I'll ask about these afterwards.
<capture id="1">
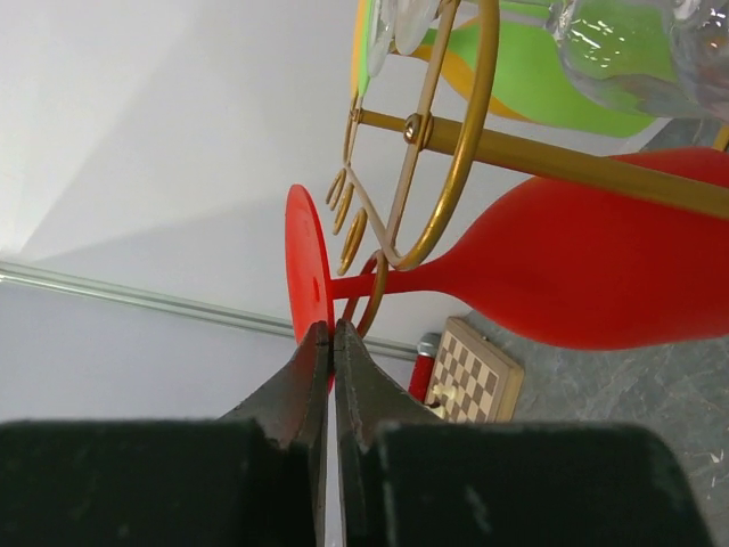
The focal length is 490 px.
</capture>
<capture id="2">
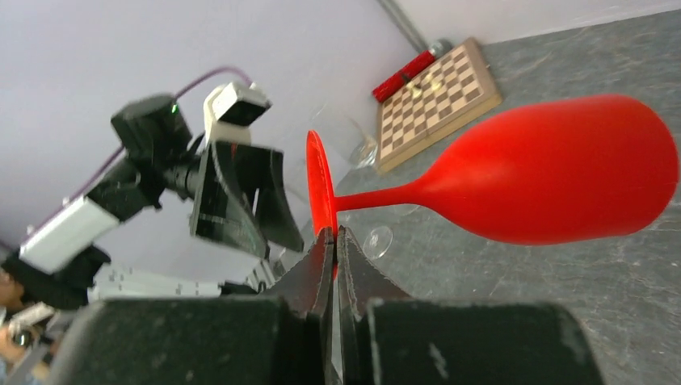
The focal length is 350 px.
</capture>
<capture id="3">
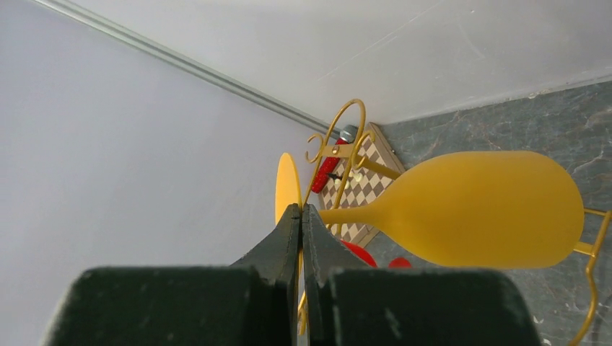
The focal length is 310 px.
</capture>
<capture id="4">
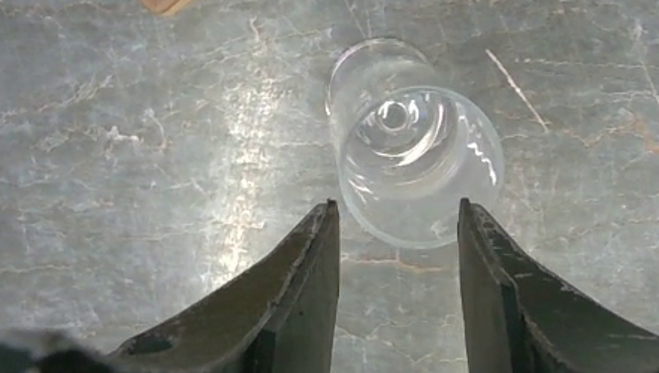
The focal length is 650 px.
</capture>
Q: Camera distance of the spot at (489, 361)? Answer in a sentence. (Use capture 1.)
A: The camera sees the spot at (489, 361) at a depth of 758 millimeters.
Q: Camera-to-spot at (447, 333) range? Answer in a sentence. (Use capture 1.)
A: Seen from the camera, the spot at (447, 333) lies at a depth of 958 millimeters.
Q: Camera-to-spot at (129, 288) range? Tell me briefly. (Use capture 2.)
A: The spot at (129, 288) is at a depth of 550 millimeters.
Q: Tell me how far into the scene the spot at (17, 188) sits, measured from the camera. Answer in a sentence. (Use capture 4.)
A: The estimated depth of the spot at (17, 188) from the camera is 438 millimeters.
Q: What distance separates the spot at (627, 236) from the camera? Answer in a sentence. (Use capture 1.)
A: The distance between the lens and the spot at (627, 236) is 164 millimeters.
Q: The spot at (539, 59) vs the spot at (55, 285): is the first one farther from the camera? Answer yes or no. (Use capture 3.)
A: no
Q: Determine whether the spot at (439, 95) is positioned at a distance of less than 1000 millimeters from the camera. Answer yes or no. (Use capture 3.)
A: yes
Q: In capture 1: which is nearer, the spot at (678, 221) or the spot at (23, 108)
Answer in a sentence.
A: When the spot at (678, 221) and the spot at (23, 108) are compared by distance to the camera, the closer is the spot at (678, 221).
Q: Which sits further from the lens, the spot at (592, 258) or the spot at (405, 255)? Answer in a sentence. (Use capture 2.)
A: Given the spot at (405, 255) and the spot at (592, 258), the farther one from the lens is the spot at (405, 255).
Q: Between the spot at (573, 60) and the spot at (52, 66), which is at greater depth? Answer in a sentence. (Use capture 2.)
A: Ranking the spot at (573, 60) and the spot at (52, 66) by depth, the farther comes out as the spot at (52, 66).
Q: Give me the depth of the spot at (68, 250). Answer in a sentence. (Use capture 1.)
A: The camera is separated from the spot at (68, 250) by 902 millimeters.
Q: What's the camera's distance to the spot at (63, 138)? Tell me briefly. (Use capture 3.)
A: The depth of the spot at (63, 138) is 724 millimeters.
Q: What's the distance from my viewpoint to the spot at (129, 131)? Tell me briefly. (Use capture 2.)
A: The spot at (129, 131) sits 375 millimeters from the camera.
